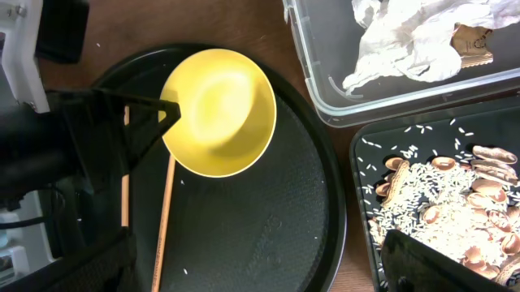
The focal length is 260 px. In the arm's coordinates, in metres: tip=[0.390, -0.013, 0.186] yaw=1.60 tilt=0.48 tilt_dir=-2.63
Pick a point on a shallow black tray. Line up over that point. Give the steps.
Shallow black tray: at (362, 202)
Spot straight below the gripper: (299, 177)
Error right in the picture ≈ 0.062 m
Error up in the picture ≈ -0.023 m
Picture right, in the arm's axes = (cos(yaw), sin(yaw)) = (cos(1.60), sin(1.60)) = (-0.029, 1.000)
Picture up, in the arm's axes = (-sin(yaw), cos(yaw)) = (-1.000, -0.029)
Move = error right · picture right + error up · picture up = 0.062 · (-0.029, 1.000) + (-0.023) · (-1.000, -0.029) = (0.021, 0.063) m
Goal = tip + move = (0.390, -0.013) + (0.021, 0.063) = (0.411, 0.050) m
Distance to move = √(0.021² + 0.063²) = 0.066 m
Lined up before moving (within 0.02 m)? 0.066 ≥ 0.02, so no
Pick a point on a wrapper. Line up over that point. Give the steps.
Wrapper: at (470, 40)
Spot straight below the gripper: (299, 177)
Error right in the picture ≈ 0.141 m
Error up in the picture ≈ 0.122 m
Picture right, in the arm's axes = (cos(yaw), sin(yaw)) = (cos(1.60), sin(1.60)) = (-0.029, 1.000)
Picture up, in the arm's axes = (-sin(yaw), cos(yaw)) = (-1.000, -0.029)
Move = error right · picture right + error up · picture up = 0.141 · (-0.029, 1.000) + 0.122 · (-1.000, -0.029) = (-0.126, 0.137) m
Goal = tip + move = (0.390, -0.013) + (-0.126, 0.137) = (0.264, 0.124) m
Distance to move = √((-0.126)² + 0.137²) = 0.186 m
Lined up before moving (within 0.02 m)? 0.186 ≥ 0.02, so no
